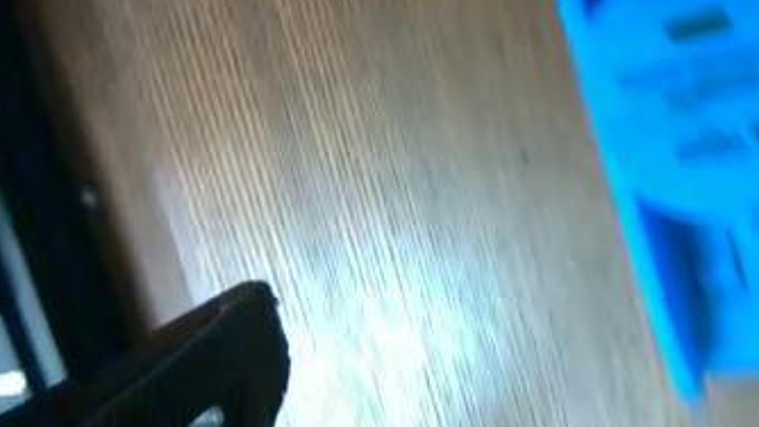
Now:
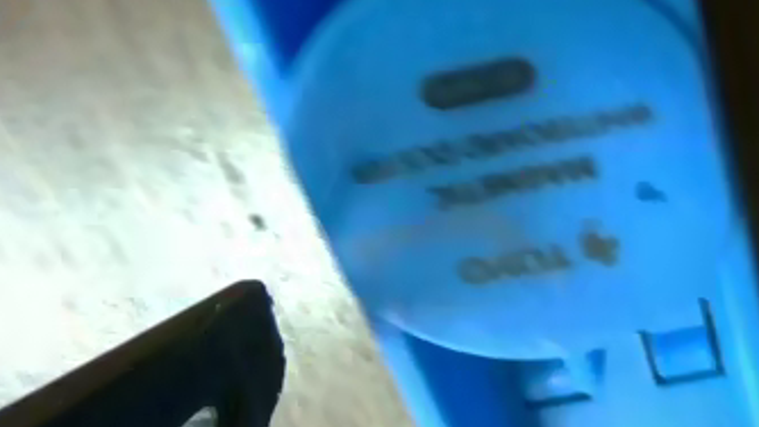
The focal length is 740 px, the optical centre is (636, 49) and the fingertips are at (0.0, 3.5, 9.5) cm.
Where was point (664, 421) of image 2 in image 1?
out of view
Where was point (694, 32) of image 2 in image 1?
out of view
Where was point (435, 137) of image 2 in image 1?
[669, 55]
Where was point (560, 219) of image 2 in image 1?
[739, 112]
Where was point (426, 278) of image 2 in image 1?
[655, 149]
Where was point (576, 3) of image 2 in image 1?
out of view
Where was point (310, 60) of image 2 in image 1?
[601, 8]
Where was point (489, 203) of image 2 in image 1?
[697, 99]
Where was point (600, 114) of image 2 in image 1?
out of view
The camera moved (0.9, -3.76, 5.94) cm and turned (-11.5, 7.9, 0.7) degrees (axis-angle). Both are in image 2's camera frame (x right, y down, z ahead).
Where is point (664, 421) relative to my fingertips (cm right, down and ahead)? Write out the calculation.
In image 1: out of view, so can't triangulate
Estimated depth ~ 12.3 cm
Right of the camera = (x - centre x) * depth / focal length = (664 - 636) * 12.3 / 740 = 0.5 cm
Down from the camera = (y - centre y) * depth / focal length = (421 - 49) * 12.3 / 740 = 6.2 cm
From the fingertips = (right, down, depth) - fingertips = (0.5, 6.2, 12.3) - (0.0, 3.5, 9.5) = (0.5, 2.7, 2.8) cm
If I closed now, would that point be between the fingertips? no
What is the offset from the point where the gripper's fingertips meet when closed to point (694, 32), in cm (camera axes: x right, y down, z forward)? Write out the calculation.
In image 1: out of view, so can't triangulate
Estimated depth ~ 8.2 cm
Right of the camera = (x - centre x) * depth / focal length = (694 - 636) * 8.2 / 740 = 0.6 cm
Down from the camera = (y - centre y) * depth / focal length = (32 - 49) * 8.2 / 740 = -0.2 cm
From the fingertips = (right, down, depth) - fingertips = (0.6, -0.2, 8.2) - (0.0, 3.5, 9.5) = (0.6, -3.7, -1.3) cm
If I closed now, would that point be between the fingertips? no
